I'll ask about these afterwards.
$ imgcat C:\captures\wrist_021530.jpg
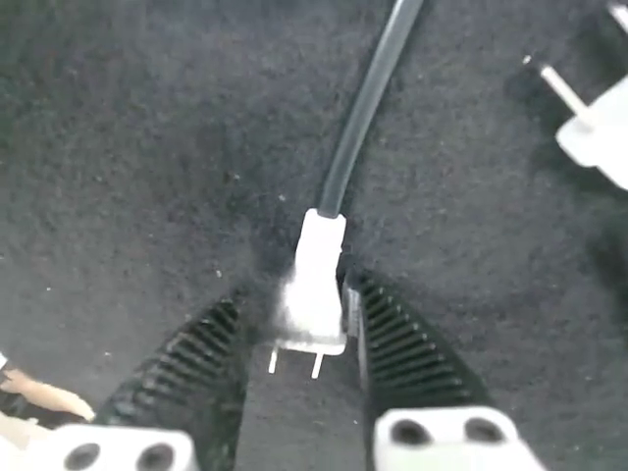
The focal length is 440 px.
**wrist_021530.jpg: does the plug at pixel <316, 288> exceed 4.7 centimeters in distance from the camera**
Yes.

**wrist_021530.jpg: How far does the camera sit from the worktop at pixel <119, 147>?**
Its depth is about 10.9 centimeters.

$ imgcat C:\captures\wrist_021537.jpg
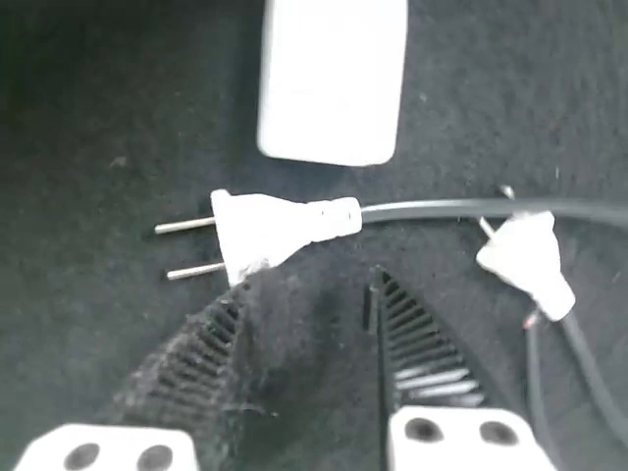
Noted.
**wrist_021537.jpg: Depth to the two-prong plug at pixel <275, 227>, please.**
Around 12.2 centimeters.

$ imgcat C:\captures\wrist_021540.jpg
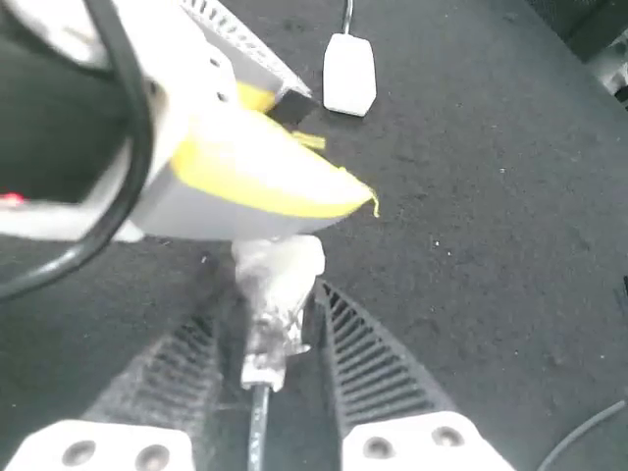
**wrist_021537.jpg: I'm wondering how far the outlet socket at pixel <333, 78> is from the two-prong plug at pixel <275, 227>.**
Best guess: 4.2 centimeters.

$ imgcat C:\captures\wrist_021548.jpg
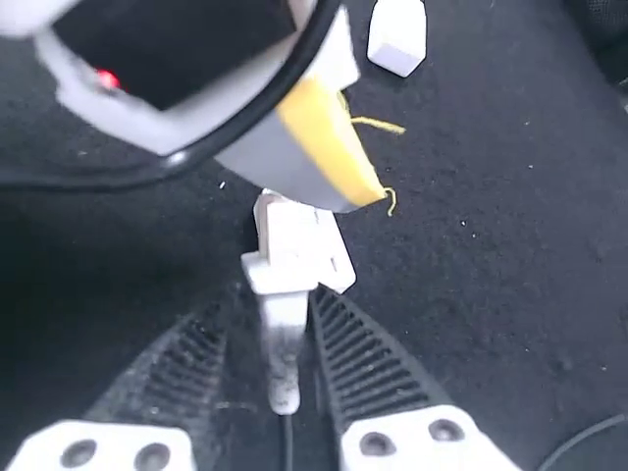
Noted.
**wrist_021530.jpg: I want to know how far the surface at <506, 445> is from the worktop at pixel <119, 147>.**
About 10.3 centimeters.

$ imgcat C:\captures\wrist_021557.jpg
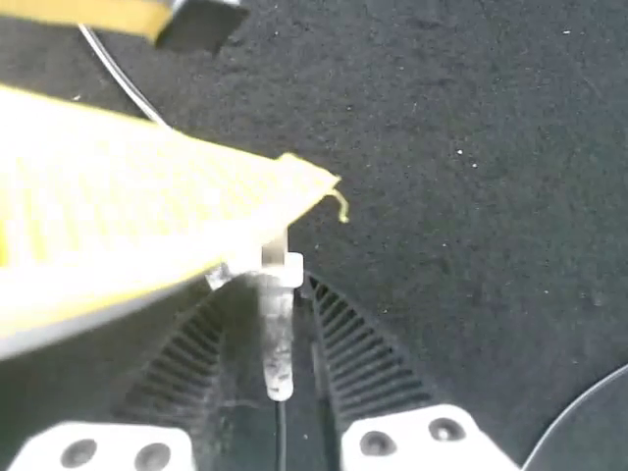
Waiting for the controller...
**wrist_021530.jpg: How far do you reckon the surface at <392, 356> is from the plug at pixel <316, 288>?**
Around 2.8 centimeters.

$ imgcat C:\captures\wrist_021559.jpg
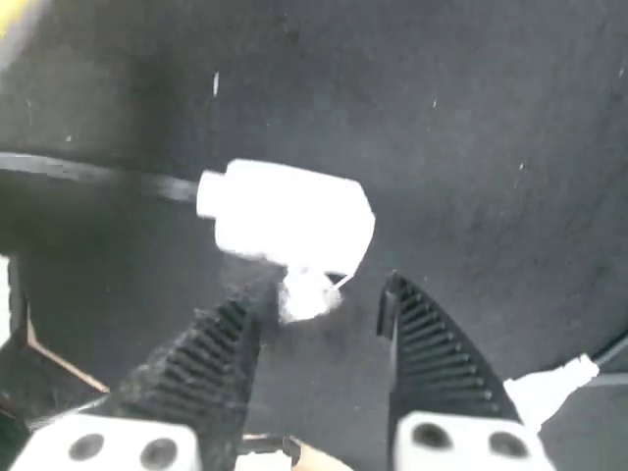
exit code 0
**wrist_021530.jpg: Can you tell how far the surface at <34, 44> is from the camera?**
Roughly 9.9 centimeters.

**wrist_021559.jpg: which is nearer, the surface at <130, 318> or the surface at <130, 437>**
Pretty sure it's the surface at <130, 437>.

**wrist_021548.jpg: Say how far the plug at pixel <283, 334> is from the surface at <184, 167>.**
Straight line: 5.4 centimeters.

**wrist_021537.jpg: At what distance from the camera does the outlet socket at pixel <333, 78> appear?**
Approximately 9.9 centimeters.

